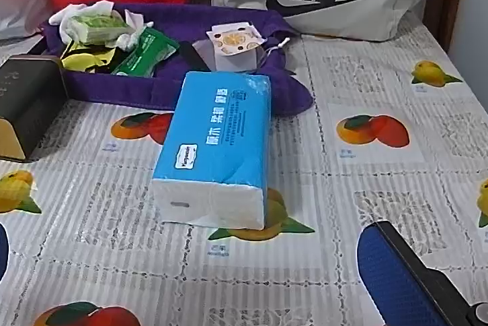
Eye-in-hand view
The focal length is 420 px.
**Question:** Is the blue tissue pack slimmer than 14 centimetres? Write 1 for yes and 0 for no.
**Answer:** 1

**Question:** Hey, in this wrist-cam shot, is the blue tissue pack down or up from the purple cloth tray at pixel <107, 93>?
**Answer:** down

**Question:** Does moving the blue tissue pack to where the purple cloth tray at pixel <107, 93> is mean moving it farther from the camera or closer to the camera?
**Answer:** farther

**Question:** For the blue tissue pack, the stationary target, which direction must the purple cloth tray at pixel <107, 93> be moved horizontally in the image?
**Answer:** right

